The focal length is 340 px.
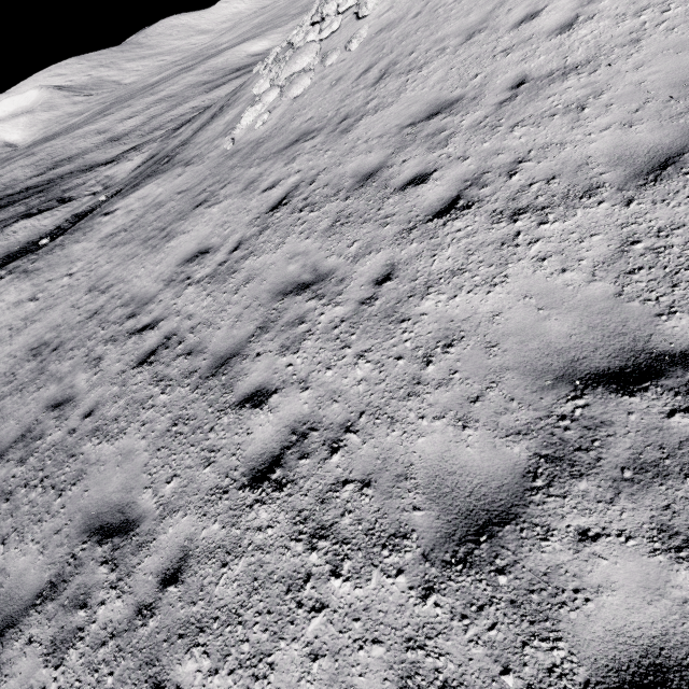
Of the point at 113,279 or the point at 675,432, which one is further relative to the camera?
the point at 113,279

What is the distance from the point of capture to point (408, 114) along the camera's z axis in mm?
6848

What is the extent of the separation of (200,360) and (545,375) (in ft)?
16.1

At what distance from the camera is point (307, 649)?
2.68 metres

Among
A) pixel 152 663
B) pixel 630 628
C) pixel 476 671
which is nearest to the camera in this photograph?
pixel 630 628

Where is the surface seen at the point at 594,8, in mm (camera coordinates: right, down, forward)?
(4064, -5463, 5594)

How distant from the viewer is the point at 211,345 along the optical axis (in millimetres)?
5773

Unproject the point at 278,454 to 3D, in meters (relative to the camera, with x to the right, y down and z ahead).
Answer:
(-0.74, 1.23, 3.85)

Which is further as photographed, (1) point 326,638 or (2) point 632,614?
(1) point 326,638

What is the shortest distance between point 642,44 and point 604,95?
1.09m

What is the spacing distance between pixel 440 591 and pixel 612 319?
8.73 ft

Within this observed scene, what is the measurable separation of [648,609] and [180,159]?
65.5 feet

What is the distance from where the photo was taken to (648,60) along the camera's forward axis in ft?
14.9

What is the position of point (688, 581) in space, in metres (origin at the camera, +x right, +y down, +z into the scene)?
(2.00, 1.38, 2.01)

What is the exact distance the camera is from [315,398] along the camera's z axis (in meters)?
4.06

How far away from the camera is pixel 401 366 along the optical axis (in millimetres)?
3760

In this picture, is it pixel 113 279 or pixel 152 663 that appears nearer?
pixel 152 663

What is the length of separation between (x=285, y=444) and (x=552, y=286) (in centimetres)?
326

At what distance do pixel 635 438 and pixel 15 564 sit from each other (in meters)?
7.51

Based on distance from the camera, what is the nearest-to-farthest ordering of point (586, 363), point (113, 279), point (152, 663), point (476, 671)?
point (476, 671)
point (586, 363)
point (152, 663)
point (113, 279)

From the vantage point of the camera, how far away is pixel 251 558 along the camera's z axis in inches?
130

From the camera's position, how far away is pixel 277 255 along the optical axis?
6363 mm

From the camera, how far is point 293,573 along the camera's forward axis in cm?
305
